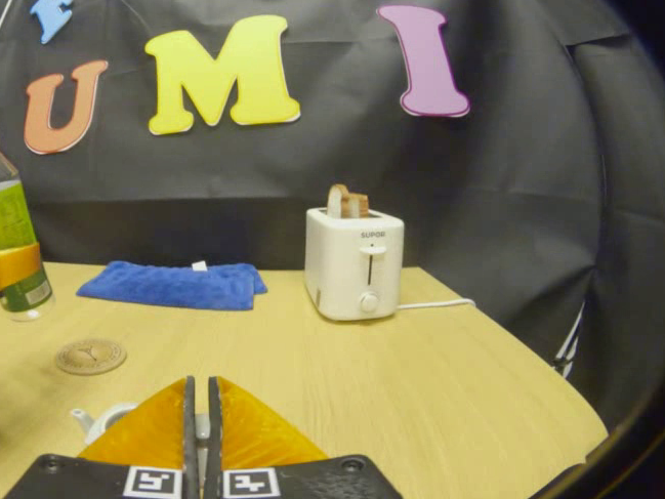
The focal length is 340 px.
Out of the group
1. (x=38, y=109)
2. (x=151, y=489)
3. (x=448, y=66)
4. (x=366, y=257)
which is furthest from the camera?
(x=38, y=109)

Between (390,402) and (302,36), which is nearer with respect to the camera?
(390,402)

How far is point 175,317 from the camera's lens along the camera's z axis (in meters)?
0.474

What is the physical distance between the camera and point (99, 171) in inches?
27.88

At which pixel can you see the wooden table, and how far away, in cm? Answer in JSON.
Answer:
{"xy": [265, 351], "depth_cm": 39.9}

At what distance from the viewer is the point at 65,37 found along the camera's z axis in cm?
65.2

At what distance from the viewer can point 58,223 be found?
73.2cm

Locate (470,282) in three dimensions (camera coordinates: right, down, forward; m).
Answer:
(0.348, 0.081, 0.773)

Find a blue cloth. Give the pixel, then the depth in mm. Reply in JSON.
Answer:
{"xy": [171, 284], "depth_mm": 588}

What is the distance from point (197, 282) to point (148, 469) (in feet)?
1.977

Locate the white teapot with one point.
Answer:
(102, 422)

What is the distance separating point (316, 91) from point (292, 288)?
1.557 feet

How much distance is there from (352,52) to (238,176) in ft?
1.396

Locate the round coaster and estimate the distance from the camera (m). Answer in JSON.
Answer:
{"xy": [90, 357], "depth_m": 0.307}

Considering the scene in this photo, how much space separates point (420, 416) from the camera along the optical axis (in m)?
0.283

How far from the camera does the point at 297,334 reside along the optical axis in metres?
0.460

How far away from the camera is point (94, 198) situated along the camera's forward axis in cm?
71.7

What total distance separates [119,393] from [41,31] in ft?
4.650

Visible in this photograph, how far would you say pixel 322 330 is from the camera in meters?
0.477

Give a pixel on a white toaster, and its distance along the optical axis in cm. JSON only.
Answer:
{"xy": [354, 262], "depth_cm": 48.8}

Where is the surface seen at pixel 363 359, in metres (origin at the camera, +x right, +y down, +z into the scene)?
(0.046, 0.147, 0.397)

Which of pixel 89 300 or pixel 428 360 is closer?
pixel 428 360
